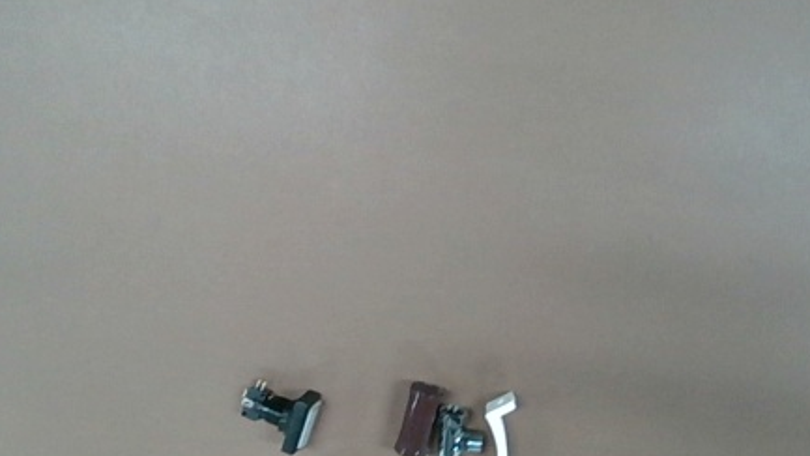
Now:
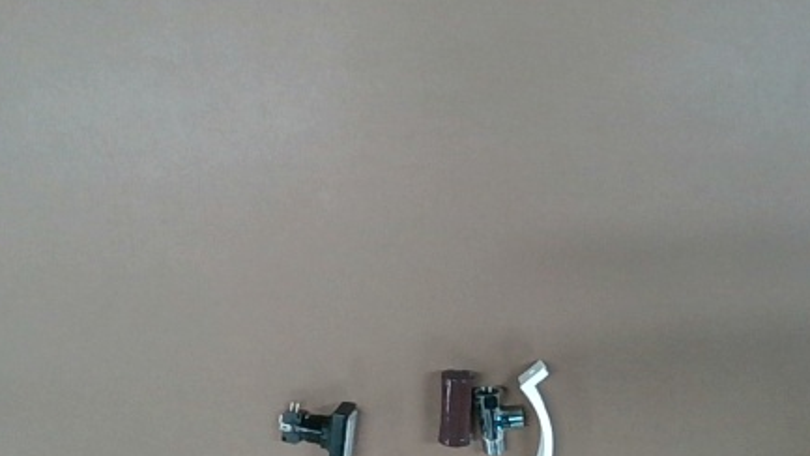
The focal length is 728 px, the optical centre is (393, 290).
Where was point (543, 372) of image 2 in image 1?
[511, 405]
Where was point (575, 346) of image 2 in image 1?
[547, 382]
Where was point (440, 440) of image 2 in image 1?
[396, 447]
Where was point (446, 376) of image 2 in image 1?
[415, 387]
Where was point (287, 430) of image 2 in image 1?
[248, 406]
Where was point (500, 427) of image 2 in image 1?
[457, 448]
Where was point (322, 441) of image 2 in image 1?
[280, 424]
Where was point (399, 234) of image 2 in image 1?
[399, 238]
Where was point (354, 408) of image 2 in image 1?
[319, 398]
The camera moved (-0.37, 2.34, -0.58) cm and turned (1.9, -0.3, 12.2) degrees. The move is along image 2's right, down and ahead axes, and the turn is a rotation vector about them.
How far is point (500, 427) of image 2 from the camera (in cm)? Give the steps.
In image 1: (457, 448)
Lens distortion: small
With the camera's turn undone = (457, 448) rotated by (-1.9, 0.3, -12.2) degrees = (496, 456)
Shift in y = 456 - 427 = 29 px
Pixels from centre = 456 - 290 = 166 px
Depth = (focal length * move down - pixels from centre * move ahead) / shift = (728 * 2.34 - 166 * (-0.58)) / 29 = (1703.52 - (-96.28)) / 29 = 1799.8 / 29 = 62.1 cm
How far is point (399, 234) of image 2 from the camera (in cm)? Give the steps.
In image 1: (399, 238)
Lens distortion: small
With the camera's turn undone = (399, 238) rotated by (-1.9, 0.3, -12.2) degrees = (394, 262)
Shift in y = 262 - 234 = 28 px
Pixels from centre = 262 - 290 = -28 px
Depth = (focal length * move down - pixels from centre * move ahead) / shift = (728 * 2.34 - (-28) * (-0.58)) / 28 = (1703.52 - 16.24) / 28 = 1687.28 / 28 = 60.3 cm
